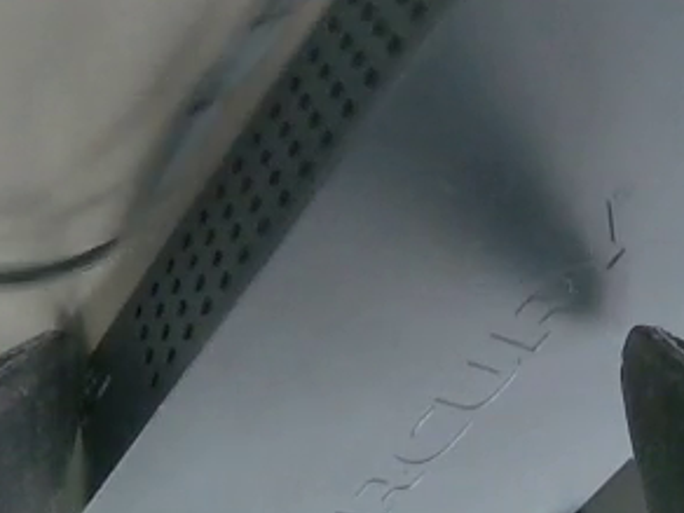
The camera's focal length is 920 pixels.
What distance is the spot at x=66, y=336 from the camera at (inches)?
5.6 inches
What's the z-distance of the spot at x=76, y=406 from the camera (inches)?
5.8 inches
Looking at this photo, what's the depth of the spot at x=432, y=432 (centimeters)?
15.6 centimeters
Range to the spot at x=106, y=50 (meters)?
0.122 meters
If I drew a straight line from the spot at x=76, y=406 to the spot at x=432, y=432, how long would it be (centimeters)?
5.8 centimeters
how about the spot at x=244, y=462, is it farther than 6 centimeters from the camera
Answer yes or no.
yes
